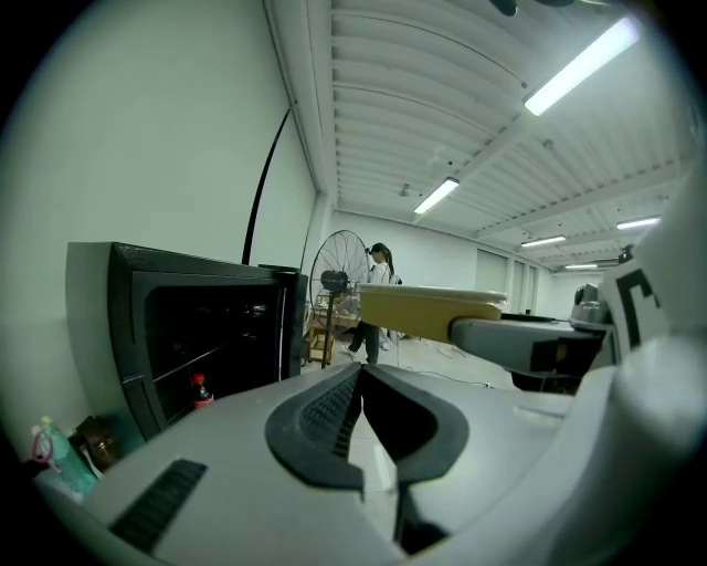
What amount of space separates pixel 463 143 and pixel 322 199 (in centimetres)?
239.8

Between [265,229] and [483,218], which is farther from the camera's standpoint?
[483,218]

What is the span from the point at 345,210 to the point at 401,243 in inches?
61.20

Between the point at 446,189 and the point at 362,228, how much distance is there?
7.105 ft

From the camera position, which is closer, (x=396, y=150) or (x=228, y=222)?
(x=228, y=222)

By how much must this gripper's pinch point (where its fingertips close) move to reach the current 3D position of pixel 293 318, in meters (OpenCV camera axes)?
(-0.179, 0.044, 0.313)

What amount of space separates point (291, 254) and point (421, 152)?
224.8 centimetres

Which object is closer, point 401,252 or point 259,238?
point 259,238

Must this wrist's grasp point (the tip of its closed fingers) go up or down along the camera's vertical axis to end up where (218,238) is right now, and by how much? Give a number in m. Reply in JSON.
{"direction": "up", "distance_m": 0.302}

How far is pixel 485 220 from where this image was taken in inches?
123.56

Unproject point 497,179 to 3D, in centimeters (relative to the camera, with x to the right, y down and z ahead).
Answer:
(211.6, -155.9, 184.4)

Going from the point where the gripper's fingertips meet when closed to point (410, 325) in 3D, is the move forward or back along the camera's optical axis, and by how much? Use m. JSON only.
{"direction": "forward", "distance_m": 0.029}

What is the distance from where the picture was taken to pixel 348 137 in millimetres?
1832

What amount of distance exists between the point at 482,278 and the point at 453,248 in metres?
1.20

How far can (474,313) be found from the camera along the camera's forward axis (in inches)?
4.30

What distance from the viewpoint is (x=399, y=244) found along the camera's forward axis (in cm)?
388.2

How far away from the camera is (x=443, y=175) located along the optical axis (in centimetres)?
221.1

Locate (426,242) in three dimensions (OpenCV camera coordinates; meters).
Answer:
(1.717, -0.990, 3.914)

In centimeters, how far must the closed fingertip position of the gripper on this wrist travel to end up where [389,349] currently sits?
282.9

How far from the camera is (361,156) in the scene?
2.18 m

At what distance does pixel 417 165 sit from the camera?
2.14m

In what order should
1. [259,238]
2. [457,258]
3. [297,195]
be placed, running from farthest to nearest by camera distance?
[457,258] → [297,195] → [259,238]

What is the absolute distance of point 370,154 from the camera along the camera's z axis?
210.5cm

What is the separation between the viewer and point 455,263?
3.94m

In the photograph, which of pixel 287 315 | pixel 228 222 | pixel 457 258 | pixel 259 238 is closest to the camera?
pixel 287 315

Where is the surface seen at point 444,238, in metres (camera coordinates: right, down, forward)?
(2.235, -1.141, 3.946)

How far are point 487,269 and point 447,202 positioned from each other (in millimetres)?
2465
